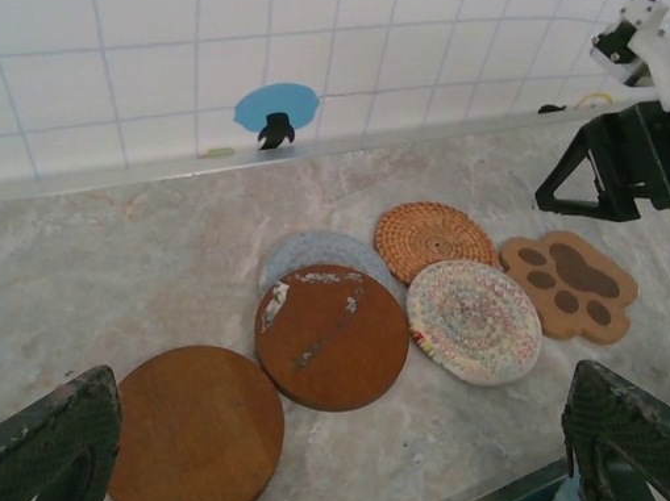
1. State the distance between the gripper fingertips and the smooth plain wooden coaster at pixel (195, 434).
24.3 centimetres
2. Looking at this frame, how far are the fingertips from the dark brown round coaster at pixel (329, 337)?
26.8 centimetres
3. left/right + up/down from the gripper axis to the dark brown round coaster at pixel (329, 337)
0.6 centimetres to the left, 16.8 centimetres down
